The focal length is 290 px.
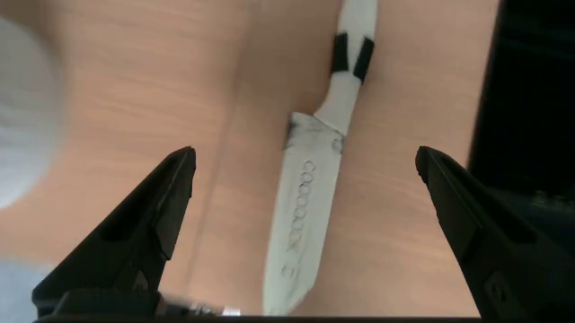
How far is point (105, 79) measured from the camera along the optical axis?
242 mm

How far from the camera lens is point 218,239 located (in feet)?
0.765

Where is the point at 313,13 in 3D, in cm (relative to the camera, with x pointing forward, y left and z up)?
(25.2, -2.3, 12.4)

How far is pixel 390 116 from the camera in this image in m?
0.246

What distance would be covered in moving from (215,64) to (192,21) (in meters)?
0.042

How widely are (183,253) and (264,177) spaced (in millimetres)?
87

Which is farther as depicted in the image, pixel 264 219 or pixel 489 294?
pixel 264 219

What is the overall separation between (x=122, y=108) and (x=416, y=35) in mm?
254

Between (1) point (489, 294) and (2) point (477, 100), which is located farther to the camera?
(2) point (477, 100)

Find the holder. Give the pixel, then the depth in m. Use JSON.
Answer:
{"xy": [22, 108], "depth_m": 0.224}

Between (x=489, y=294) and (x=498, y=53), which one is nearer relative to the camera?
(x=489, y=294)

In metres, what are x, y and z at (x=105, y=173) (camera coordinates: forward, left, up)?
(0.235, 0.144, -0.012)

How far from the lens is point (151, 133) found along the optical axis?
0.239 m

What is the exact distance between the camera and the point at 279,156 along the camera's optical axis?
24.0 cm

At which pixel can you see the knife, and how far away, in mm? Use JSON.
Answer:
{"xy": [310, 197], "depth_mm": 225}

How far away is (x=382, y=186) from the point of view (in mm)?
240

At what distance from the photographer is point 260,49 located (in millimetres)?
248

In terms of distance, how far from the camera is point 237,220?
23.5cm

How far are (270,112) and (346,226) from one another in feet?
0.364
